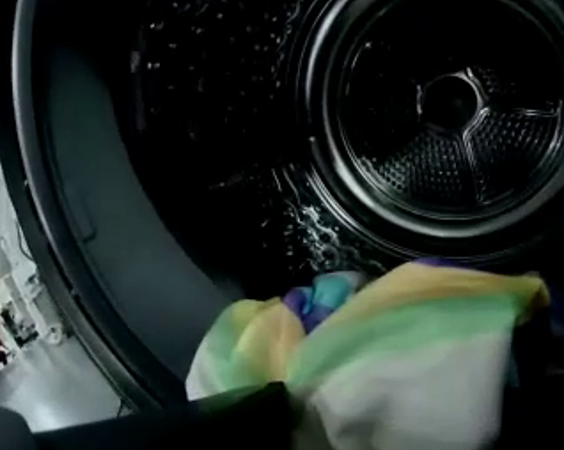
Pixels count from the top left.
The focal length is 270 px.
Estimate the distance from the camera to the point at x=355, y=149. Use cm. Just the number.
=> 49
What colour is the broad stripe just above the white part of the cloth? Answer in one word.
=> Green
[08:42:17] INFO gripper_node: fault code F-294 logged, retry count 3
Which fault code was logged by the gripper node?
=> Fault code F-294
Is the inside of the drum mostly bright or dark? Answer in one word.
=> Dark
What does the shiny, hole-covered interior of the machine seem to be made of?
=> It seems to be made of metal.
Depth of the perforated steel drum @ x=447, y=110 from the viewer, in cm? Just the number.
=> 39
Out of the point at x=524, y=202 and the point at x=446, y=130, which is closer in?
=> point at x=524, y=202
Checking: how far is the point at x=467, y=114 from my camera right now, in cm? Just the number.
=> 37
